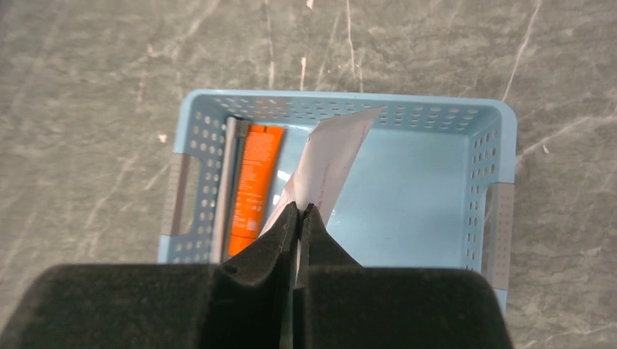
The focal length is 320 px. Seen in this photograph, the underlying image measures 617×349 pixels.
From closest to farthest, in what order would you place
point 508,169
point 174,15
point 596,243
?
point 508,169, point 596,243, point 174,15

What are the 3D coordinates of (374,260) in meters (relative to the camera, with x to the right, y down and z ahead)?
(0.064, 0.093, 0.334)

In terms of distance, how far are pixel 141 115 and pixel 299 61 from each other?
0.225m

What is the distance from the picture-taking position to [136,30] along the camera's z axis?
0.438 metres

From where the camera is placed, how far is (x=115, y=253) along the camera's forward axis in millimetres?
405

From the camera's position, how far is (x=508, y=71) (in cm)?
32.5

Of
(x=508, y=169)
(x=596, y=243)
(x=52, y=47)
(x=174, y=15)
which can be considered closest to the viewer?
(x=508, y=169)

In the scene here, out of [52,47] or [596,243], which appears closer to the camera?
[596,243]

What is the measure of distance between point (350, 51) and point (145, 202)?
316 mm

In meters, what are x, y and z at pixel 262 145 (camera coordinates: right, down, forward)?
(-0.059, -0.032, 0.360)

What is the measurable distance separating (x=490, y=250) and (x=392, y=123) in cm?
14.9

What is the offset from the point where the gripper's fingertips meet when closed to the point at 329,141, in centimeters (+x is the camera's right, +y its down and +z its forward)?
(1.3, -3.3, -0.3)

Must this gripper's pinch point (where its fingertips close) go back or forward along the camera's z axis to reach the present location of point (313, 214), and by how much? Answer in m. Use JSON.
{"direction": "back", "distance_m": 0.022}

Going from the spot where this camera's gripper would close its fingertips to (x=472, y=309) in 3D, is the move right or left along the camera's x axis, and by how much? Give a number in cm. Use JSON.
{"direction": "right", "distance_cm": 2.1}

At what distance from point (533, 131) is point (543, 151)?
0.022 metres

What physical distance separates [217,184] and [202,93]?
0.106m

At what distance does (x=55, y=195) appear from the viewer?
43.7cm

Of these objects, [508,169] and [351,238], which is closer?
[508,169]

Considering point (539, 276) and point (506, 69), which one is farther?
point (506, 69)

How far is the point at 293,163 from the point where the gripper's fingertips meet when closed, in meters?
0.216

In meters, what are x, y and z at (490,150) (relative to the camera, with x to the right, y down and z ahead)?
(0.148, -0.019, 0.265)

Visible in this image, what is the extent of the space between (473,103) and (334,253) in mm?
219

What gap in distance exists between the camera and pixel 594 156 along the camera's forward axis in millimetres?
300

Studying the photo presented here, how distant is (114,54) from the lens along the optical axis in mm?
442

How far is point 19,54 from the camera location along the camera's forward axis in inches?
19.00

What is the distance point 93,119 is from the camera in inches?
17.21

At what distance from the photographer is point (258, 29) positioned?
0.396 m
